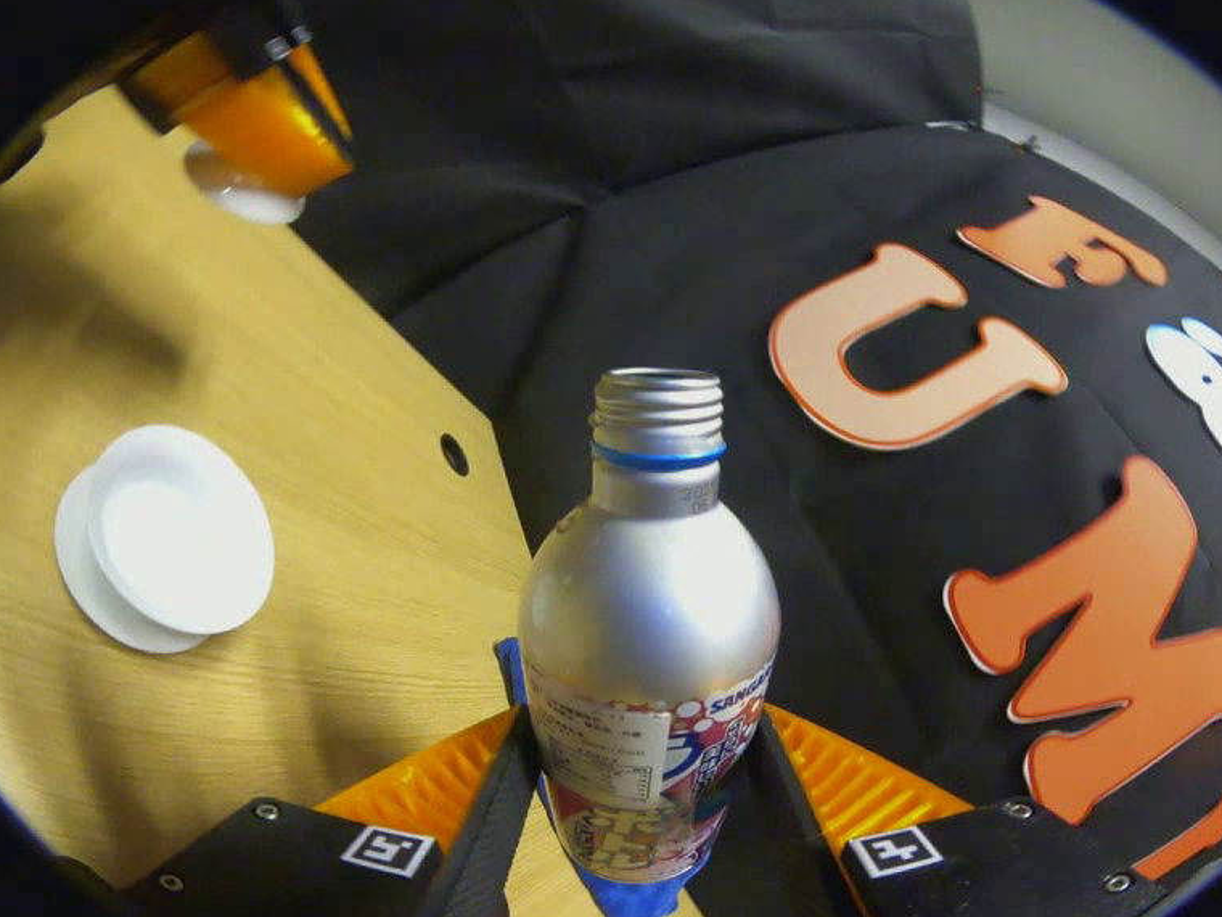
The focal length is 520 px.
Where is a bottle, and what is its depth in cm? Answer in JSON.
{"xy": [653, 591], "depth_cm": 9.0}
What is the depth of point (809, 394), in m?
0.514
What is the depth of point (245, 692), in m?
0.174
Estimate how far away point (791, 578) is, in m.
0.455
